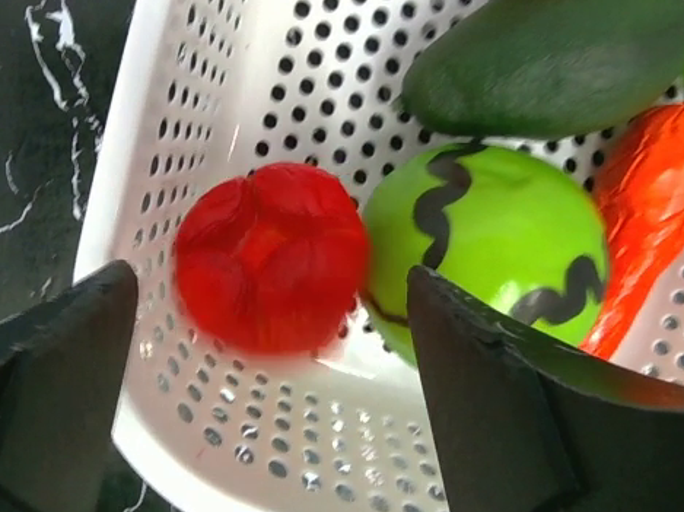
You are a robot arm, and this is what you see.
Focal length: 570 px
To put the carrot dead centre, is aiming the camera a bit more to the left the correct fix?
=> No
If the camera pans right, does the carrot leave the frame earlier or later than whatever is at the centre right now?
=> Later
